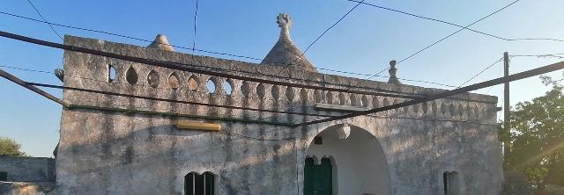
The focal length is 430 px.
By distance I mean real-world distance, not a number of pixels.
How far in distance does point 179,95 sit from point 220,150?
5.23 ft

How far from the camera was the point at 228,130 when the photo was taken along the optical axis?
10141 millimetres

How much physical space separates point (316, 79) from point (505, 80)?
6582 mm

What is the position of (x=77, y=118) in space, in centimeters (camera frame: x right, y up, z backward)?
(-404, -41, -845)

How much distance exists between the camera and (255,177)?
1027cm

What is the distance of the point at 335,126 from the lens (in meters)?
12.0

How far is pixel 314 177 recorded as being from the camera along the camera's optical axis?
513 inches

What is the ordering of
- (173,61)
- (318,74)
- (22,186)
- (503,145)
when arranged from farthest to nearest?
1. (503,145)
2. (318,74)
3. (173,61)
4. (22,186)

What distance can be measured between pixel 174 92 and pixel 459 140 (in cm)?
957

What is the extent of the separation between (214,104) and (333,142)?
489cm

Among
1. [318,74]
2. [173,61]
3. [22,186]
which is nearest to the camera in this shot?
[22,186]

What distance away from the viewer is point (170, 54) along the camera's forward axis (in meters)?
9.87

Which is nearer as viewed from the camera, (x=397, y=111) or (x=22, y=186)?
(x=22, y=186)

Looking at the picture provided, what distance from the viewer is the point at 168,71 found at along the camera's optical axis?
9758 mm

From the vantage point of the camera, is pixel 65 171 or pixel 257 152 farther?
pixel 257 152

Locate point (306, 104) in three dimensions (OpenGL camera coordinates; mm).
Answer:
(646, -176, -11422)

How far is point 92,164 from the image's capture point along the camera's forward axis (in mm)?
8508

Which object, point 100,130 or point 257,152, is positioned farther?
point 257,152

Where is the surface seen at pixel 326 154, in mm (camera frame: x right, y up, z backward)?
(1385, -1769, -13344)

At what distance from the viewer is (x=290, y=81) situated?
11.2m

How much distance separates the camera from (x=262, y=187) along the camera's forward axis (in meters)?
10.3

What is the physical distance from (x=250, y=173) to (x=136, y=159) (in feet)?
8.77

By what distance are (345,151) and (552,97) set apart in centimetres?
762
